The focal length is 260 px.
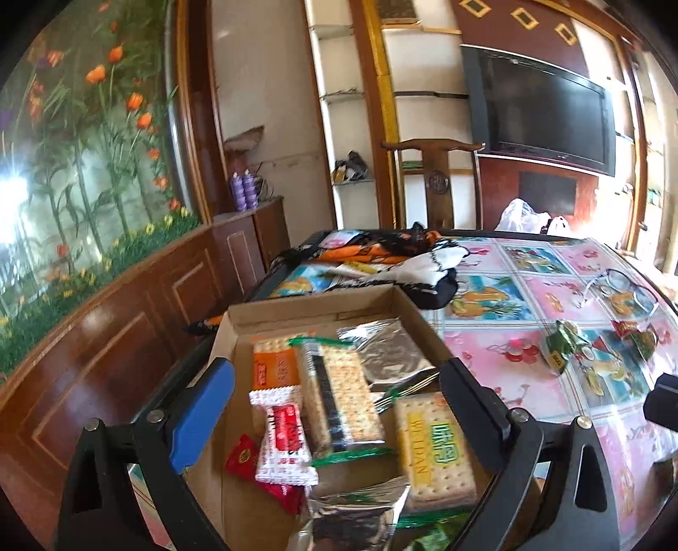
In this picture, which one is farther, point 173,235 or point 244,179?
point 244,179

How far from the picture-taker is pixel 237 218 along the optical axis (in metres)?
1.26

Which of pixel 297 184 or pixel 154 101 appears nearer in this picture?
pixel 154 101

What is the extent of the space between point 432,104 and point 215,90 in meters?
1.25

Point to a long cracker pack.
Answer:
[339,394]

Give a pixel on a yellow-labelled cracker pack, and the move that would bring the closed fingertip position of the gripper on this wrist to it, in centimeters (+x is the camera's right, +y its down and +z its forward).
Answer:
[432,449], offset (6.2, 7.4, 0.9)

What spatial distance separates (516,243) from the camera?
0.48m

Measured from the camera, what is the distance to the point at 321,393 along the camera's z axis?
0.17 meters

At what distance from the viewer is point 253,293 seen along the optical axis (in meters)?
0.41

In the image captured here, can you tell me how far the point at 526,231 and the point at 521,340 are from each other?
122.9 centimetres

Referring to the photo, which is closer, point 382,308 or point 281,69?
point 382,308

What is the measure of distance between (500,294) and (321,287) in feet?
0.90

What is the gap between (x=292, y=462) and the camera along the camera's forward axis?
0.13m

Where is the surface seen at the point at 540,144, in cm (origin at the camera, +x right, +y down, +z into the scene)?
(117.8, -81.9, 99.8)

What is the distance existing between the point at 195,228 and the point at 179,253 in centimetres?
20.2

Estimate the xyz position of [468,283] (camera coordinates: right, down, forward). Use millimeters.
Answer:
(201, -3, 365)

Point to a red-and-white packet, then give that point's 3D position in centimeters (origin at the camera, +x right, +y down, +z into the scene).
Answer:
(284, 441), at (-3.4, 9.8, 14.1)

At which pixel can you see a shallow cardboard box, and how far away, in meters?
(309, 303), 0.297 meters

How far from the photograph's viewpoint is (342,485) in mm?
139

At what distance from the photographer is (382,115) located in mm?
1202

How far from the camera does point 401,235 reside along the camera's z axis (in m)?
0.46

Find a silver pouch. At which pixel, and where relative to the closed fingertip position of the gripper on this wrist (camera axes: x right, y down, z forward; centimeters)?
(390, 347), offset (4.8, 2.1, 9.8)
